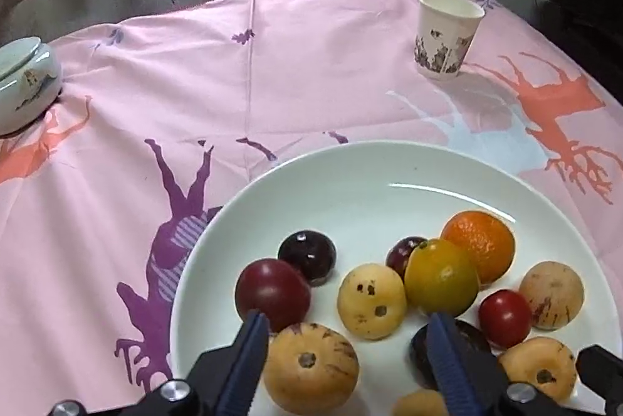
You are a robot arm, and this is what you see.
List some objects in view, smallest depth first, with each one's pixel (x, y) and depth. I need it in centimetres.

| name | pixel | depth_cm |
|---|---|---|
| small brown fruit | [309, 368] | 16.6 |
| red cherry tomato | [274, 287] | 18.8 |
| red cherry tomato | [505, 317] | 19.3 |

